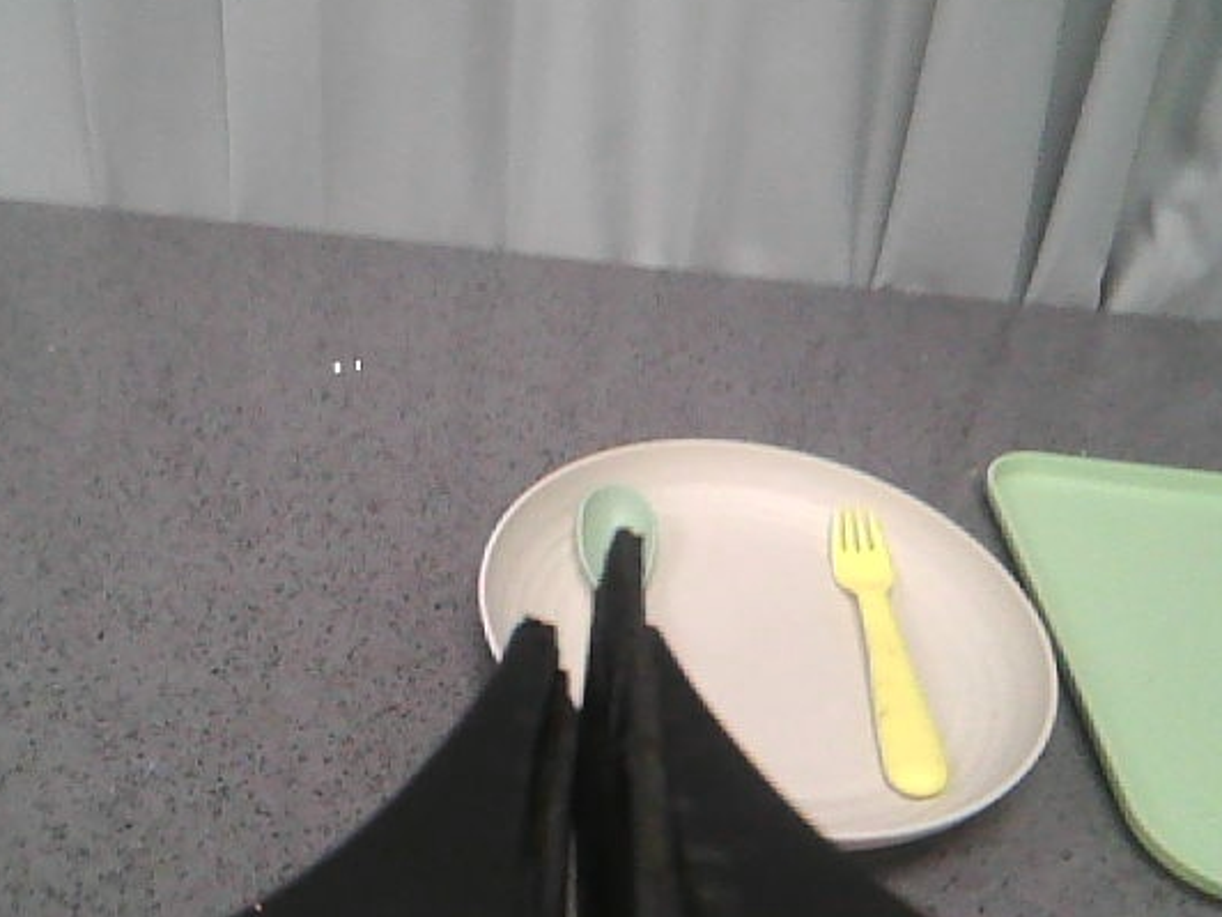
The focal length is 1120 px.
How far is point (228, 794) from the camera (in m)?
0.382
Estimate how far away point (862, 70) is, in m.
0.711
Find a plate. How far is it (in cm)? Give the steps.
Pixel: (759, 623)
Opposite edges: (536, 485), (1036, 757)
Apparent span = √((1036 - 536)² + (757 - 485)²) = 569 px
True span ≈ 22.4 cm
Distance = focal length × true span / apparent span = 1120 × 22.4 / 569 = 44.1 cm
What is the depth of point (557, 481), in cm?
49.9
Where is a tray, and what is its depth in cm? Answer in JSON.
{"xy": [1181, 580], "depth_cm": 53.6}
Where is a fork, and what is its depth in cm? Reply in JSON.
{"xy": [910, 750], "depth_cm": 41.3}
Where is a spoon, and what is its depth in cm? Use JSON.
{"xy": [614, 509], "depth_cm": 49.7}
